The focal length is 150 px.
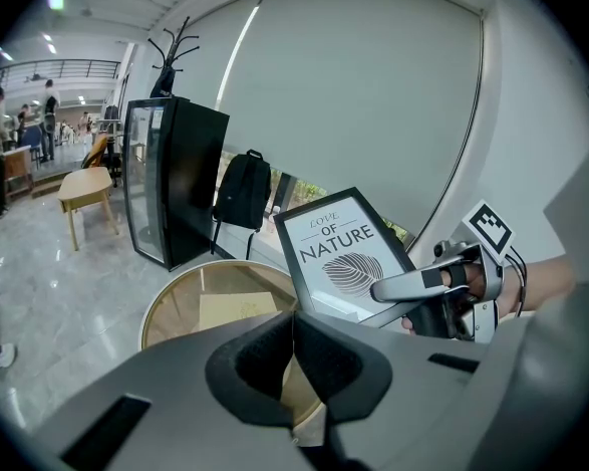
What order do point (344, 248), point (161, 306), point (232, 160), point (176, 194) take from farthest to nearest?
1. point (232, 160)
2. point (176, 194)
3. point (161, 306)
4. point (344, 248)

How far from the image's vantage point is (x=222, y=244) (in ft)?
3.857

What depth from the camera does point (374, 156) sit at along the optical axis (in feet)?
2.417

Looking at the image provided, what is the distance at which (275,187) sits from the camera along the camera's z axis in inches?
43.12

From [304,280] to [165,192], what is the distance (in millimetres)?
922

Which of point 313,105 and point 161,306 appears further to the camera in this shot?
point 313,105

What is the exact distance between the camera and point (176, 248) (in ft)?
2.955

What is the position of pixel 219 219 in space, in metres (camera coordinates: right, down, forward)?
(-0.509, -0.110, 0.963)

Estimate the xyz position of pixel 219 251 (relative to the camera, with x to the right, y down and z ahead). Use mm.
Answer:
(-648, 137, 1225)

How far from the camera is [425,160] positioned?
0.627 meters

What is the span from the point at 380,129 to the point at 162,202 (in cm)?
128.6

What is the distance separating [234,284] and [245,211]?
51.9cm

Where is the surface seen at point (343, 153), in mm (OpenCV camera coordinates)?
(285, -479, 801)

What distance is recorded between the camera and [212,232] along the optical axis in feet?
3.927

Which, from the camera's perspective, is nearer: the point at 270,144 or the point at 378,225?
the point at 378,225

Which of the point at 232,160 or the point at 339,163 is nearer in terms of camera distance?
the point at 339,163

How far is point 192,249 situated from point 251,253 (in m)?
0.499

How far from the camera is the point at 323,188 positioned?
2.989 feet

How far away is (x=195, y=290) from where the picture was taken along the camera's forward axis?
1.629 ft

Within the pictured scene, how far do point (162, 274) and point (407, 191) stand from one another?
66.23 inches

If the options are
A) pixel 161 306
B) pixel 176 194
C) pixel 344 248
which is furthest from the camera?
pixel 176 194

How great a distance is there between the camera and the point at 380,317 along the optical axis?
0.499 feet

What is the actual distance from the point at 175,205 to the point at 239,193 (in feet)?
1.351
